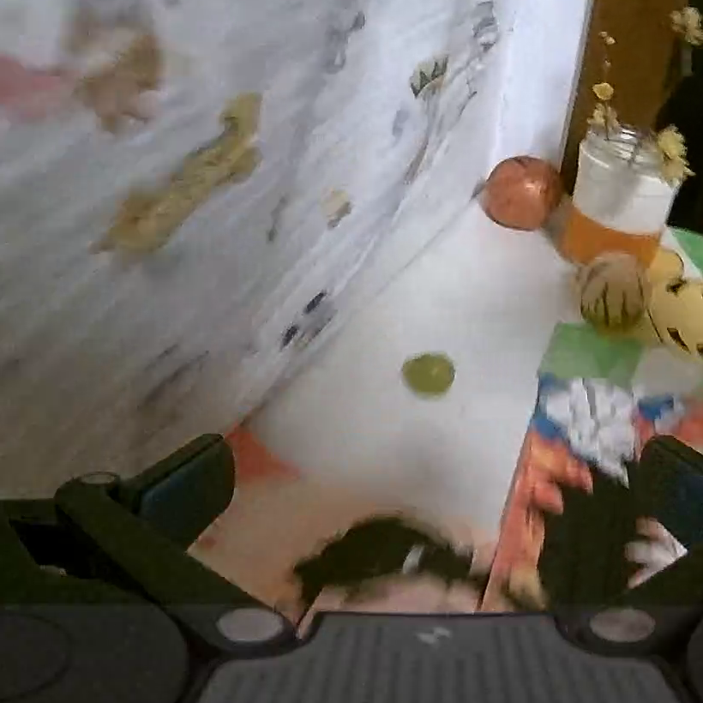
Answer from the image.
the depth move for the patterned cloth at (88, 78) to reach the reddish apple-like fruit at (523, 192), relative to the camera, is farther
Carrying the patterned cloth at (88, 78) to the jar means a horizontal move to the right in the frame.
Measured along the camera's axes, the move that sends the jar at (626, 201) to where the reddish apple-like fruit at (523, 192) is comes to 69 millimetres to the left, 14 millimetres up and 63 millimetres forward.
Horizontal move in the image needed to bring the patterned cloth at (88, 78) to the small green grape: right.
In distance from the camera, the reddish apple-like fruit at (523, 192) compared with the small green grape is farther.
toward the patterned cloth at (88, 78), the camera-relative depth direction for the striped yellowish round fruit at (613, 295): closer
